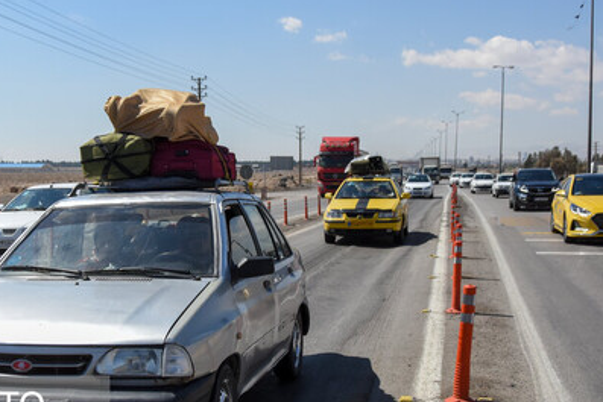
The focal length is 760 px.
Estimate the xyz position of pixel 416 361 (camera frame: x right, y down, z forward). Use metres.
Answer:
(1.09, 1.53, 7.22)

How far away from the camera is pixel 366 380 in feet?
21.5

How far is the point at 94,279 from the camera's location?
4.59 meters

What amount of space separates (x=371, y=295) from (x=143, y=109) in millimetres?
5687

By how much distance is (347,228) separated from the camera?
18.8 m

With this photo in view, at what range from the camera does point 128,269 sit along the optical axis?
15.6ft

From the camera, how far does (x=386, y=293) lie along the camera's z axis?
11447 mm

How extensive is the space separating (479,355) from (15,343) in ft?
16.4

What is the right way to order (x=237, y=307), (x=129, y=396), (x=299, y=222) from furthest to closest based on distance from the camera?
(x=299, y=222) → (x=237, y=307) → (x=129, y=396)

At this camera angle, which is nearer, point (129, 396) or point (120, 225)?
point (129, 396)

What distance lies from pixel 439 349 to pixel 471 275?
5783mm

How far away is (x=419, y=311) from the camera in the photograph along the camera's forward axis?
32.5ft

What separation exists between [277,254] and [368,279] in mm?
6918

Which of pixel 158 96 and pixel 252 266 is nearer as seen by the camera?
pixel 252 266

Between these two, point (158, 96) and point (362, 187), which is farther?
point (362, 187)

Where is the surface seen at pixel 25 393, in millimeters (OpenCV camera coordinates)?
(-1376, 960, 3679)

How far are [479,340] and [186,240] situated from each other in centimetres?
433

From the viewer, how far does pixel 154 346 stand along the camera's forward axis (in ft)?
12.4

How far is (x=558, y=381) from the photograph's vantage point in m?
6.60

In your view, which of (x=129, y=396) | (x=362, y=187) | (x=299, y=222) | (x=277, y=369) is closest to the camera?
(x=129, y=396)

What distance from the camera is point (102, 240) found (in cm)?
503

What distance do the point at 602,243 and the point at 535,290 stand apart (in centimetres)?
779

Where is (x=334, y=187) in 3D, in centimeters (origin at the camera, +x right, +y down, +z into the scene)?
(193, -79, 4479)
